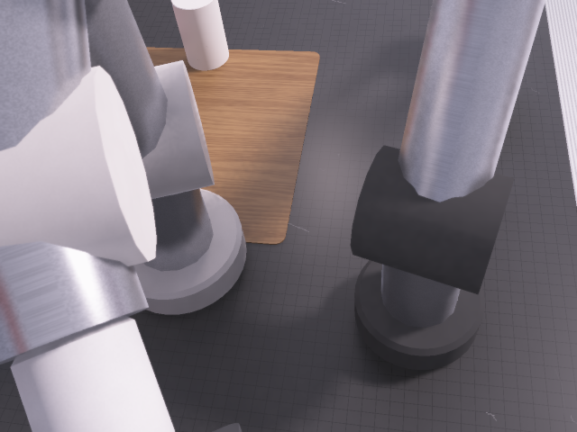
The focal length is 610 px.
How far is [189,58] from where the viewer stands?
28.03 inches

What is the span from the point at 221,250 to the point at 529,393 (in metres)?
0.269

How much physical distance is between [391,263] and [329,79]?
352 mm

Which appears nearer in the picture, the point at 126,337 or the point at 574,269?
the point at 126,337

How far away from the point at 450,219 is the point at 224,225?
23.4cm

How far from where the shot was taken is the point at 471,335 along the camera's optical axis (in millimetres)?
458

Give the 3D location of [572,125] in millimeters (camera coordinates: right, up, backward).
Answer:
(838, 268, -1792)

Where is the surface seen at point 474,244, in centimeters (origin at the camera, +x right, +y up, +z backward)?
(10.8, -1.7, -35.3)

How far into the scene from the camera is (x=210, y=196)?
0.556m

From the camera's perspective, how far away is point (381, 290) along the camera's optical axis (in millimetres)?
477

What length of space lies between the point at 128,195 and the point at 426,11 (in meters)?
0.595

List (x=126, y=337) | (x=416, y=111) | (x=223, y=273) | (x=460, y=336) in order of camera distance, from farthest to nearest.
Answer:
(x=223, y=273)
(x=460, y=336)
(x=416, y=111)
(x=126, y=337)

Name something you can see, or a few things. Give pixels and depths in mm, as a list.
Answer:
- cylinder (202, 32): 674 mm

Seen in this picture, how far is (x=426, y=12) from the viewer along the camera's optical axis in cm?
74.6

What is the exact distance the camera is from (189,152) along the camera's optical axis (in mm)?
397

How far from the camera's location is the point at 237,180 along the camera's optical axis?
611mm

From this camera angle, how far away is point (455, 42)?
12.80 inches

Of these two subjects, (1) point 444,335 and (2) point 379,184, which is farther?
(1) point 444,335
